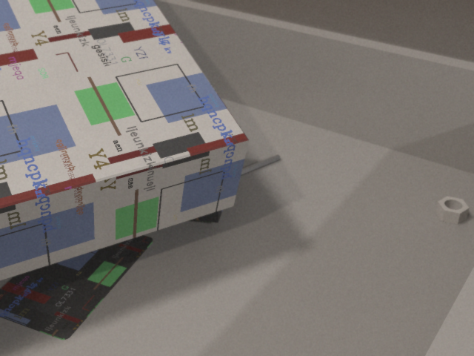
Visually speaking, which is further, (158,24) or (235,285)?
(158,24)

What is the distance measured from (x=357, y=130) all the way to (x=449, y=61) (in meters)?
0.086

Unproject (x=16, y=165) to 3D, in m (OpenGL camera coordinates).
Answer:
(-0.098, 0.006, -0.283)

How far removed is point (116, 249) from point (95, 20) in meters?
0.131

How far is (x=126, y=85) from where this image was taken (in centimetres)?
32.8

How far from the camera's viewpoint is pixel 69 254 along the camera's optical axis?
316mm

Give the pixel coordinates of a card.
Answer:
[68, 288]

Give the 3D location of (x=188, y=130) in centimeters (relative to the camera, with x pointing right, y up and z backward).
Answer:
(-2.4, 2.4, -31.4)

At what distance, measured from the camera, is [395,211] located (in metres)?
0.396

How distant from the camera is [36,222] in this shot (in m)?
0.286

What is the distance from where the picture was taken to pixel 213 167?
32.0 cm

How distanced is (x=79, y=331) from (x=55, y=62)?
13.8cm

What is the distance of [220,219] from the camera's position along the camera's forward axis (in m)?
0.390

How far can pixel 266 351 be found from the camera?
30.2 centimetres

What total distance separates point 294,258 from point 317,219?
0.041 meters

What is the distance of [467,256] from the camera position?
0.360m

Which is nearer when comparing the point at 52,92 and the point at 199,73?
the point at 52,92

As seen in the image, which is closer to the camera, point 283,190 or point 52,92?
point 52,92
